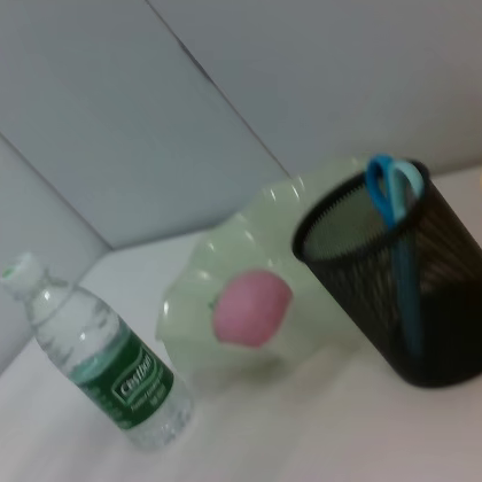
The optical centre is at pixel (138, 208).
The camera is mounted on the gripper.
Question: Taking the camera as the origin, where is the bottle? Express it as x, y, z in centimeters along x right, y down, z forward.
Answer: (-2.1, 11.8, 50.2)

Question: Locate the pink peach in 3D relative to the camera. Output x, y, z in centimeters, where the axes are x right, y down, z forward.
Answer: (8.0, 7.1, 49.2)

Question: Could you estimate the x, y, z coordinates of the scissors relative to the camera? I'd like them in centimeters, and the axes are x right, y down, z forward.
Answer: (13.7, -1.0, 37.5)

